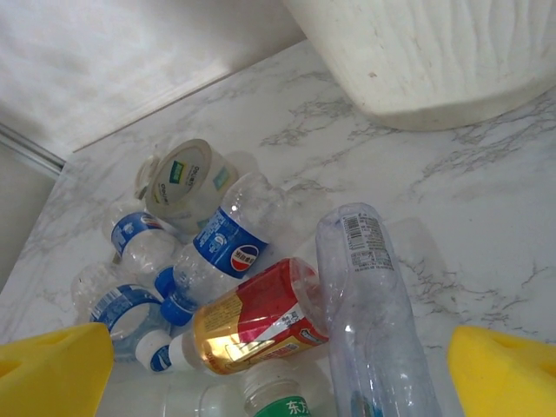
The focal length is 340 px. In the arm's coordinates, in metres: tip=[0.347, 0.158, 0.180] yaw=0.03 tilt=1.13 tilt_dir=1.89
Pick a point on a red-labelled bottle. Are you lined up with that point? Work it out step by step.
Red-labelled bottle: pixel (256, 316)
Spot straight below the gripper: (411, 399)
Offset right in the image ≈ -0.082 m
Offset up in the image ≈ 0.050 m
Image right, in the arm's axes = (cos(yaw), sin(yaw)) = (cos(0.03), sin(0.03)) = (1.000, 0.030)
Image up, in the arm's axes = (-sin(yaw), cos(yaw)) = (-0.030, 1.000)
Move = offset right * image right + offset up * image up = -0.082 * (1.000, 0.030) + 0.050 * (-0.030, 1.000) = (-0.084, 0.048) m
New position = tip + move = (0.347, 0.158) + (-0.084, 0.048) = (0.263, 0.206) m
Length of the move = sqrt((-0.084)^2 + 0.048^2) = 0.097 m
Lined up (within 0.02 m)? 0.097 >= 0.02, so no
